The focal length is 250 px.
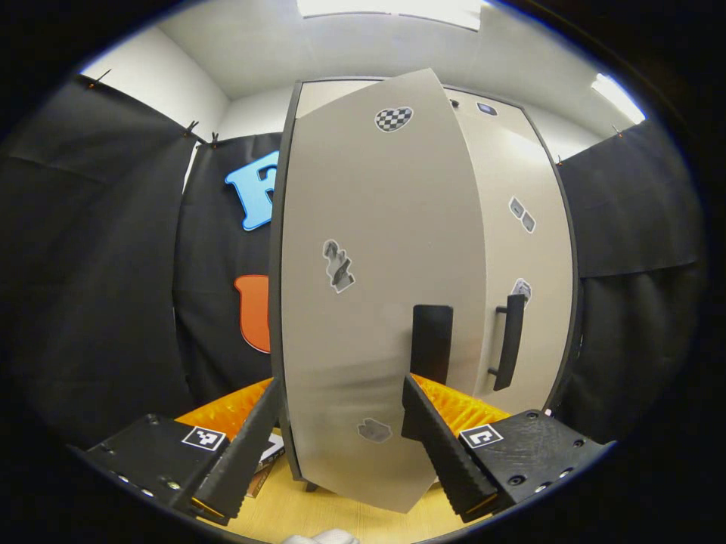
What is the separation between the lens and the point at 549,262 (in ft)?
0.91

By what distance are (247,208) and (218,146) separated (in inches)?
16.21

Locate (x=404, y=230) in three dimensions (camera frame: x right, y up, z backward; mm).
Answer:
(39, 44, -223)

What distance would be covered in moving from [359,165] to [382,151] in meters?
0.03

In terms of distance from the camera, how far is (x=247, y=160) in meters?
0.80

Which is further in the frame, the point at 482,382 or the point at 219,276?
the point at 219,276

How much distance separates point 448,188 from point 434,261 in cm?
8.0

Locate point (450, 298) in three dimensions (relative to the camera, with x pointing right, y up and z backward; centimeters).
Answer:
(7.6, -2.6, -20.0)

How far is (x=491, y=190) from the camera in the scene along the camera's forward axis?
25.7 cm

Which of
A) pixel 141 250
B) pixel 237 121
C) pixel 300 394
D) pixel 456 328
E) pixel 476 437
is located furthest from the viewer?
pixel 237 121

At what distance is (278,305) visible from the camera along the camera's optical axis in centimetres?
28.5

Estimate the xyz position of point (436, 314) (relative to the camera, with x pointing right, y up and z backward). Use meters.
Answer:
(0.064, -0.042, -0.201)

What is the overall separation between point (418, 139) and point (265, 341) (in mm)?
782

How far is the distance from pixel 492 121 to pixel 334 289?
471mm

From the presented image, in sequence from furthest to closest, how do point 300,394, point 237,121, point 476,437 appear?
point 237,121
point 300,394
point 476,437

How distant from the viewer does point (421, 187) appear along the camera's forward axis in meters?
0.22

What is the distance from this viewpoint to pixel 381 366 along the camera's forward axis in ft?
0.74

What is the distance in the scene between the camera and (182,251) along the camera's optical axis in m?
0.72

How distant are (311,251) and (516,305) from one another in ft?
0.76

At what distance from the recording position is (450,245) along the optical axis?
0.667 ft

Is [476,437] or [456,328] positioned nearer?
[476,437]

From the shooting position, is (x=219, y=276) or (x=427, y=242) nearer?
(x=427, y=242)

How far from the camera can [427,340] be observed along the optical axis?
200 millimetres
